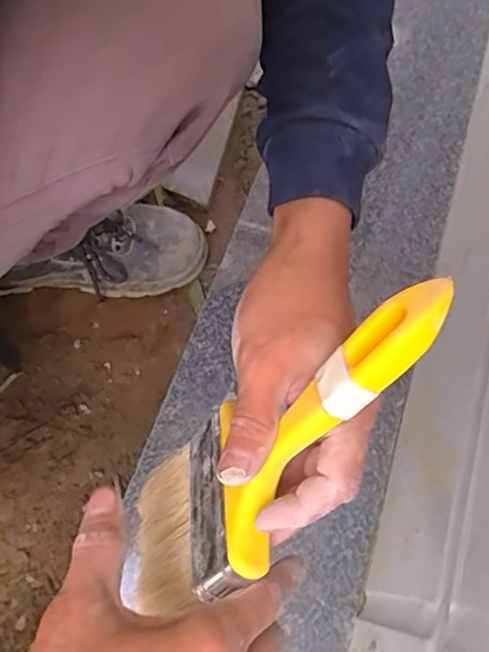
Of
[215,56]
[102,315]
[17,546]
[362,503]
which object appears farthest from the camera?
[102,315]

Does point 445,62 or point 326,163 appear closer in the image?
point 326,163

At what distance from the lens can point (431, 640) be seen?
297mm

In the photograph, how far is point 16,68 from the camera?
27.2 cm

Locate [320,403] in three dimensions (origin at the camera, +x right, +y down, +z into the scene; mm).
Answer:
(32, 32, 229)

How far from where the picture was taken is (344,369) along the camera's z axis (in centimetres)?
21.8

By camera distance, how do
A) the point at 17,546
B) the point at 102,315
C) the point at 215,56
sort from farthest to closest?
the point at 102,315
the point at 17,546
the point at 215,56

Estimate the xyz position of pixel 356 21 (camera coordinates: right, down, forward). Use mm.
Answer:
(56, -152, 280)

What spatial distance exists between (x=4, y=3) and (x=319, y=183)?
16.8 centimetres

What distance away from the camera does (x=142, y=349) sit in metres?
0.650

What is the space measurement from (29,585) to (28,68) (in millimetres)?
478

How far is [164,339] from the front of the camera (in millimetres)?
651

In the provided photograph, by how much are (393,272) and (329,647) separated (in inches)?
13.52

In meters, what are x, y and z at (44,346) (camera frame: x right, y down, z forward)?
(-0.231, 0.024, 0.646)

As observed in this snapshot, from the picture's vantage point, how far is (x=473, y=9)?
0.733 metres

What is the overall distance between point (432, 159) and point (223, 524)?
50.9 centimetres

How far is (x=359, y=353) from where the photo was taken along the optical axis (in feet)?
0.708

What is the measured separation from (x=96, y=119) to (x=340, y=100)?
0.124 m

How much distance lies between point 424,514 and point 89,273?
1.388ft

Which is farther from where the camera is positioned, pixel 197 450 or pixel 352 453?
pixel 197 450

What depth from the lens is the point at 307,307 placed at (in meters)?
0.254

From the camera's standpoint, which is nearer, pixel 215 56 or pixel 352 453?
pixel 352 453

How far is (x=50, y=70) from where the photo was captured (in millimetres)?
270
